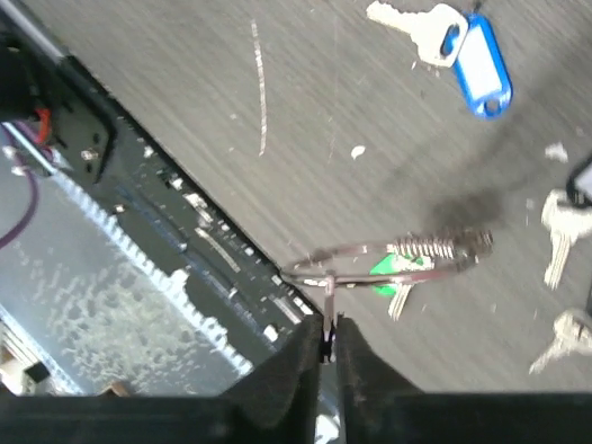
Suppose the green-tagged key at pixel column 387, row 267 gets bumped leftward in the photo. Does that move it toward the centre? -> yes
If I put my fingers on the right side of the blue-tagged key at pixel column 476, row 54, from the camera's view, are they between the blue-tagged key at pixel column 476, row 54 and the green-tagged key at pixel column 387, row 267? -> no
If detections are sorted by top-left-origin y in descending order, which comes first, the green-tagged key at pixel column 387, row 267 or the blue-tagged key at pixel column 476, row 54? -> the green-tagged key
